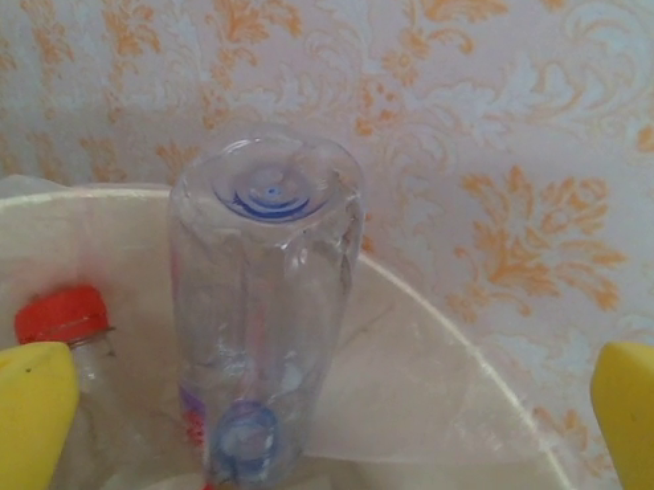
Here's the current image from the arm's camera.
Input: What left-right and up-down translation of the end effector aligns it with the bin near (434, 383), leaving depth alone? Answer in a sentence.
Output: That's 3.7 centimeters right and 8.2 centimeters down.
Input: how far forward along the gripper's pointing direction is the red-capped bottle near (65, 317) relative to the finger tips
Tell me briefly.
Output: 7.2 centimeters along the approach axis.
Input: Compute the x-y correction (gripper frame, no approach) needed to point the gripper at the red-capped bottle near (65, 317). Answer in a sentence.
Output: Move 9.5 centimeters left and 5.3 centimeters down.
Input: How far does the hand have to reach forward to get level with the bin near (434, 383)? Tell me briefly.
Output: Still 7.0 centimeters.
